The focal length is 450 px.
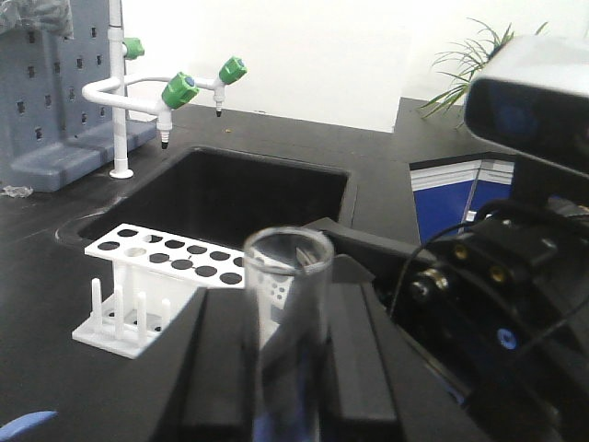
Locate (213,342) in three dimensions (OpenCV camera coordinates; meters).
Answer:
(-0.015, 0.030, 0.098)

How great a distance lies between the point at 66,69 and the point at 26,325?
1.841ft

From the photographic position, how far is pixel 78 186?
84.4 cm

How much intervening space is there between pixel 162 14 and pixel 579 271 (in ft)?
4.66

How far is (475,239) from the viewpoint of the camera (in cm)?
19.0

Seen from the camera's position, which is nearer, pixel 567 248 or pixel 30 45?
pixel 567 248

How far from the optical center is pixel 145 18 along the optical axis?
4.515 ft

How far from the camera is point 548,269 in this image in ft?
0.56

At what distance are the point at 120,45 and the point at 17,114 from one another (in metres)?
0.21

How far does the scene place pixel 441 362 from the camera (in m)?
0.20

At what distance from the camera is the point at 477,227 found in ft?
0.66

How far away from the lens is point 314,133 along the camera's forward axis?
135.1 cm

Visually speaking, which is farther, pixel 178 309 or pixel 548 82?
pixel 178 309

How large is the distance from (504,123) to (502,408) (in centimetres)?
11.0

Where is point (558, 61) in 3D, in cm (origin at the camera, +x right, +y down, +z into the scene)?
(9.5, -4.8, 15.8)

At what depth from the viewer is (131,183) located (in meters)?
0.88

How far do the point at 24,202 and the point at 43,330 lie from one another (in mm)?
344

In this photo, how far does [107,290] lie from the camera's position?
58.5 centimetres

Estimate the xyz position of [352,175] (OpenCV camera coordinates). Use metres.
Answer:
(0.151, -0.057, 1.019)

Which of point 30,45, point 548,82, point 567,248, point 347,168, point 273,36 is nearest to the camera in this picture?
point 548,82

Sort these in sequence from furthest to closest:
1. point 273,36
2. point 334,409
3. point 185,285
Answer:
point 273,36, point 185,285, point 334,409

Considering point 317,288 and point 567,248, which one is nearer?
point 317,288

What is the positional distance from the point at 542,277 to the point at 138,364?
15.0cm
